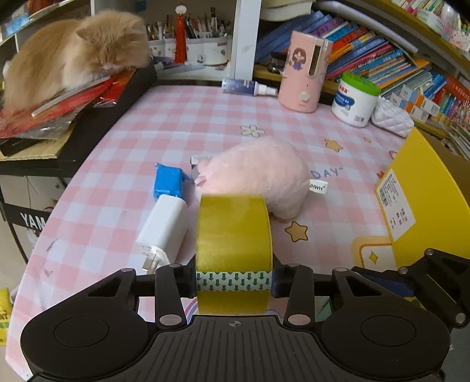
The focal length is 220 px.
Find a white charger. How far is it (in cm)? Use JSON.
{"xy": [164, 229], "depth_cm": 16.6}
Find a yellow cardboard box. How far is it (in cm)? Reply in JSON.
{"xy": [423, 200], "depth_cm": 17.7}
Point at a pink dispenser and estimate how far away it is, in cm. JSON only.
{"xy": [304, 76], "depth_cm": 35.5}
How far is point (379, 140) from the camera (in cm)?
39.7
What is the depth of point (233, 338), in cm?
5.2
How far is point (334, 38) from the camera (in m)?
0.401
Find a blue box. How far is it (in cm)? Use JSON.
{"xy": [169, 184], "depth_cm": 22.2}
